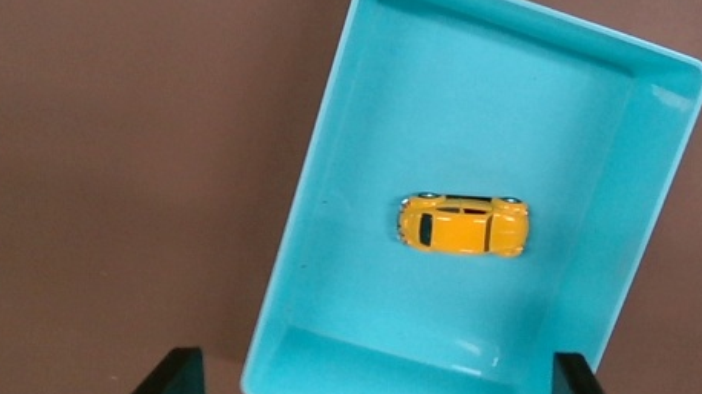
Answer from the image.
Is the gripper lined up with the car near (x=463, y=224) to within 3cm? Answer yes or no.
No
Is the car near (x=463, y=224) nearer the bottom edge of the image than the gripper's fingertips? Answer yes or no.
No
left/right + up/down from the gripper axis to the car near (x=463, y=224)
Right 4.6cm and down 3.4cm
